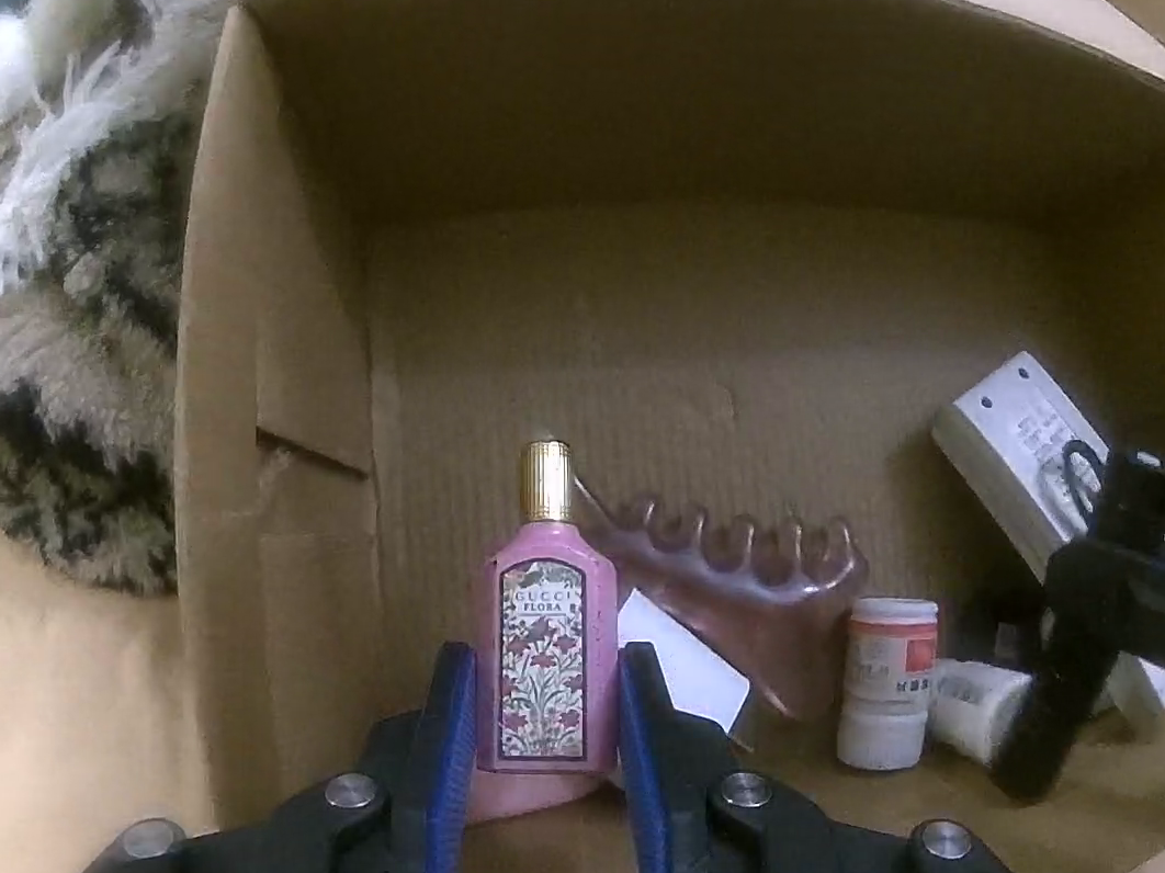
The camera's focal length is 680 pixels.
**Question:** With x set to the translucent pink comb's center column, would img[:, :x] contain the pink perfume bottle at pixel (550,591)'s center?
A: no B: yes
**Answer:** B: yes

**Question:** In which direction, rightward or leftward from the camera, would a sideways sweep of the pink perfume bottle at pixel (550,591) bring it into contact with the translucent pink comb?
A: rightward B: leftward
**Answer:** A: rightward

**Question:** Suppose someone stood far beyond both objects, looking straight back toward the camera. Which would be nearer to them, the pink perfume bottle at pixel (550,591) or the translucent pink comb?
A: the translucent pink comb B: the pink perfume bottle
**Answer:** A: the translucent pink comb

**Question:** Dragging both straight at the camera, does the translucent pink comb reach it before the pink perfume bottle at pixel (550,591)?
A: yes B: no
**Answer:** B: no

